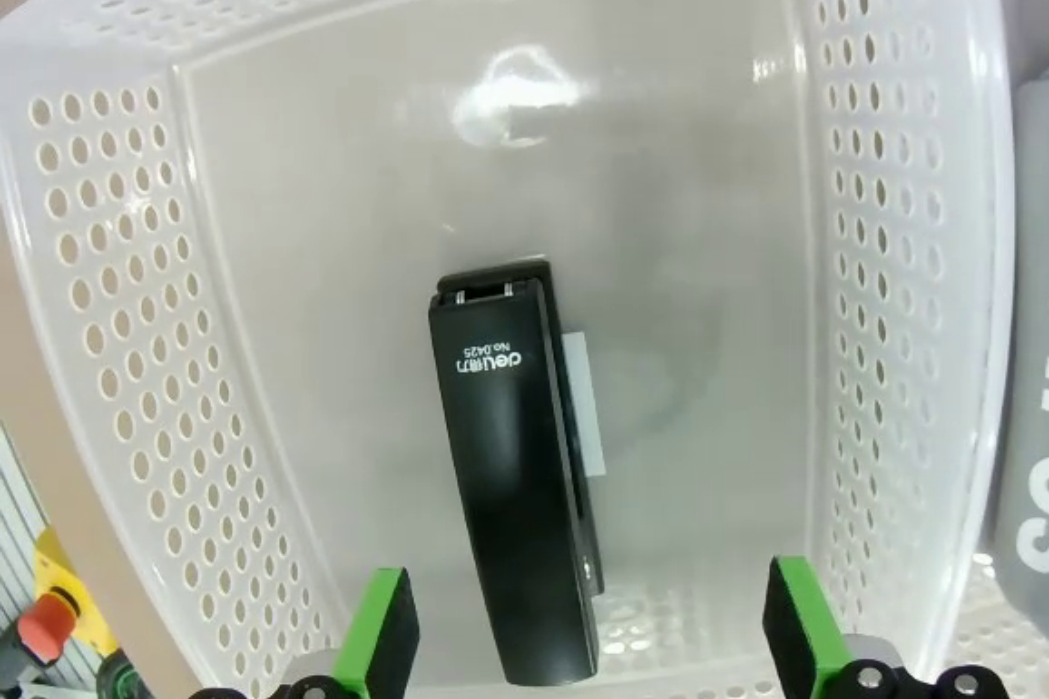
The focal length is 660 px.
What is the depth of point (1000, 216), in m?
0.109
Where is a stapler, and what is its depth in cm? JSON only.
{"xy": [514, 474], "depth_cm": 16.5}
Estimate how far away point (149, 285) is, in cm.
15.4
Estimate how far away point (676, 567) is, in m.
0.231
